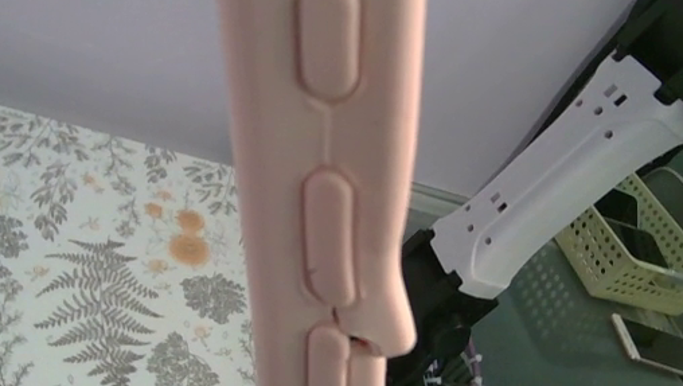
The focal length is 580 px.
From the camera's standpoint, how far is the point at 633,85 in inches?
14.98

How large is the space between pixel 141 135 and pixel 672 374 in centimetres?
75.8

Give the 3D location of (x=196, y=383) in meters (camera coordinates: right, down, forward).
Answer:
(-0.118, 0.155, 0.460)

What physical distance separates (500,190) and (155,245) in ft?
1.050

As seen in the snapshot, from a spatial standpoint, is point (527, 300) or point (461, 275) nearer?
point (461, 275)

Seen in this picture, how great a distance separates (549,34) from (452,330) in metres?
0.435

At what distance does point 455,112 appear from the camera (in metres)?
0.781

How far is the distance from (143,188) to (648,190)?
82.9 cm

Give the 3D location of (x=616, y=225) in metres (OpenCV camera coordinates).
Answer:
(0.428, 0.052, 0.930)

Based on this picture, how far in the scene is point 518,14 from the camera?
705mm

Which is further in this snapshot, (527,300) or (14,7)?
(527,300)

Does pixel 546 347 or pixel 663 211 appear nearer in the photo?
pixel 546 347

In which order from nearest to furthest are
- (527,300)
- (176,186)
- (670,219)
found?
(176,186), (527,300), (670,219)

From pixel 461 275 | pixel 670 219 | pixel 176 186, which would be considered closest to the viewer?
pixel 461 275

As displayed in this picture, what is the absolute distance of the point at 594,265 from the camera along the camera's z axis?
82.0cm

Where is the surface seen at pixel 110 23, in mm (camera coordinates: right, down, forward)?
(-248, -182, 620)

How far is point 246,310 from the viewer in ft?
1.774

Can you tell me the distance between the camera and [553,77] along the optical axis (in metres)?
0.773

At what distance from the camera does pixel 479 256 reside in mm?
435

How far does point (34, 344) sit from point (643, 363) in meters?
0.717

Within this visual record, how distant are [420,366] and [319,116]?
487 mm

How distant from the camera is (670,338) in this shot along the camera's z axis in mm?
829

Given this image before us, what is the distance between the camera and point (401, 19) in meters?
0.039
